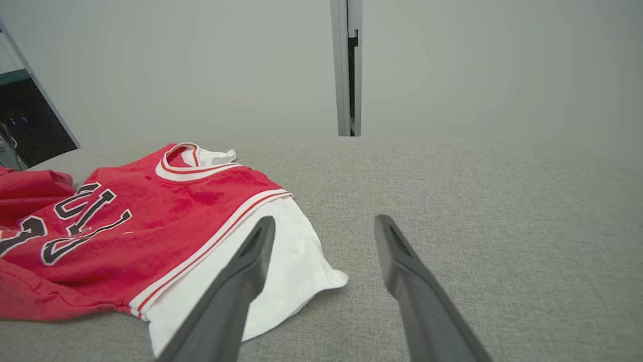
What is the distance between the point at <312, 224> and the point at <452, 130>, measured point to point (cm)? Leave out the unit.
58.4

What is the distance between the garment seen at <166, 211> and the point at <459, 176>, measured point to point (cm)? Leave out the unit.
32.1

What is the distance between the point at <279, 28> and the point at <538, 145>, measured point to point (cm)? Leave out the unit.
58.4

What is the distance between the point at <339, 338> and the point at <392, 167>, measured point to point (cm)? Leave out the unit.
21.9

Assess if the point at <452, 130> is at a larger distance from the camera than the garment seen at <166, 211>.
yes

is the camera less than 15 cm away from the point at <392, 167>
no

